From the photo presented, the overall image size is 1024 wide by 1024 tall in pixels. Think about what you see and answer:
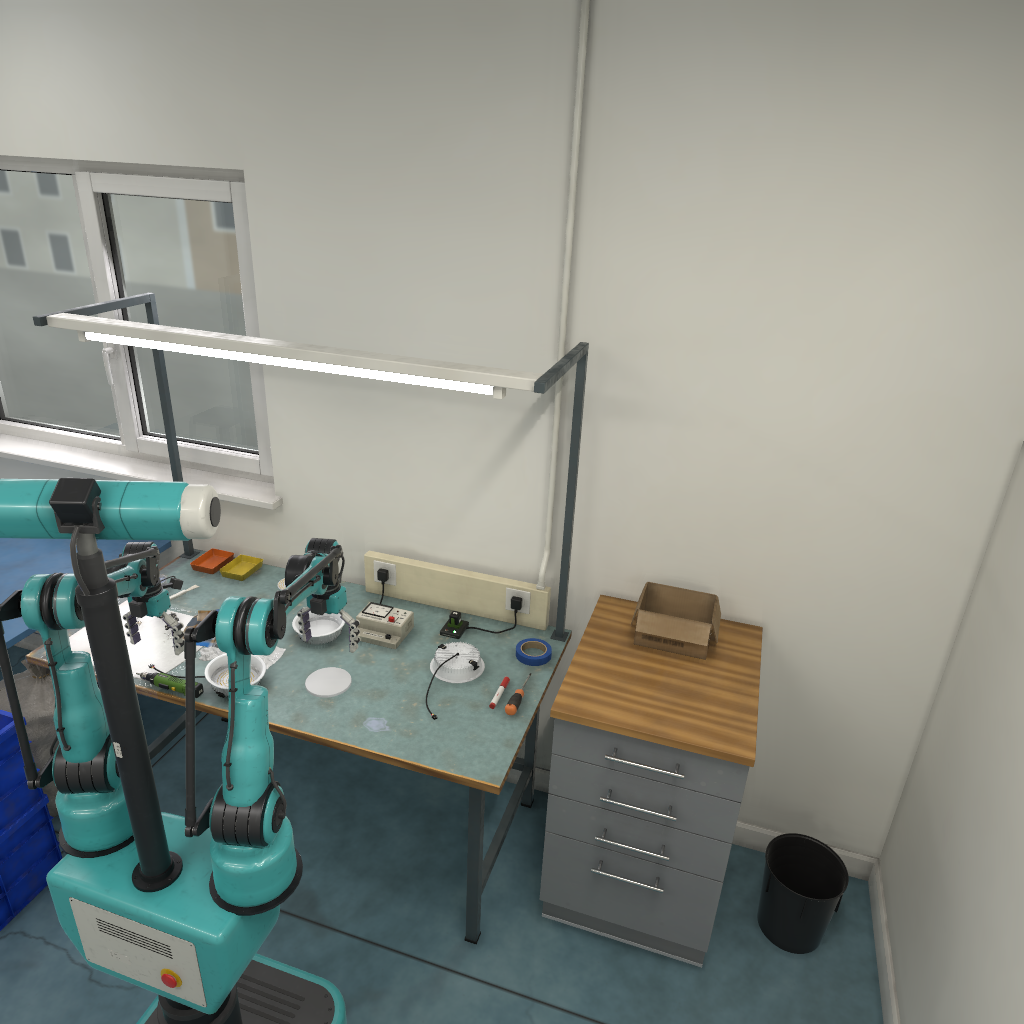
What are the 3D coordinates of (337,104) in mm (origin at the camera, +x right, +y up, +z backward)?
(-486, 1134, -2146)

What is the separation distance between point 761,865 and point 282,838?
1.87 m

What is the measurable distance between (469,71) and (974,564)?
1.89 metres

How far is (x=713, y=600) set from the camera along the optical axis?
2.30 meters

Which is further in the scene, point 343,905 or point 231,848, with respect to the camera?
point 343,905

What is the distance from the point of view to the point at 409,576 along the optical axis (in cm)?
262.3

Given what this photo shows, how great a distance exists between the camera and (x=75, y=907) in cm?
146.6

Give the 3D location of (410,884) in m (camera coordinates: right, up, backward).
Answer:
(-0.333, -1.220, -2.526)

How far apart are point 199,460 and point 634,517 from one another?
1652 millimetres

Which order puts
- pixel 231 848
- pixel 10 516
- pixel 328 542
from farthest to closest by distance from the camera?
1. pixel 328 542
2. pixel 231 848
3. pixel 10 516

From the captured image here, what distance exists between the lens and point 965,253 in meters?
1.82

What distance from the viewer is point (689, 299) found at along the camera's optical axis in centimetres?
206.0

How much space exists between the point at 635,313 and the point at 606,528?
2.181 feet

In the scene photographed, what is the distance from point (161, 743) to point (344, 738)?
114.2 cm

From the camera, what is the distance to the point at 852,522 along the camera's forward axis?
2160 millimetres

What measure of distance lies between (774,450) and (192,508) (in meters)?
1.57

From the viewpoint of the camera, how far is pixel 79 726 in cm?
142.3

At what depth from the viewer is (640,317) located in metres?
2.12

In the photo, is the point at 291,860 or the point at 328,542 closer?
the point at 291,860

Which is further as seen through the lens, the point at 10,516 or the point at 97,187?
the point at 97,187

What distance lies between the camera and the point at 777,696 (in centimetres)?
245.5

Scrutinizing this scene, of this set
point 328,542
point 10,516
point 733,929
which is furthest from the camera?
point 733,929

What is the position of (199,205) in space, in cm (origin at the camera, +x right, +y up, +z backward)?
(-177.1, 173.7, -436.8)
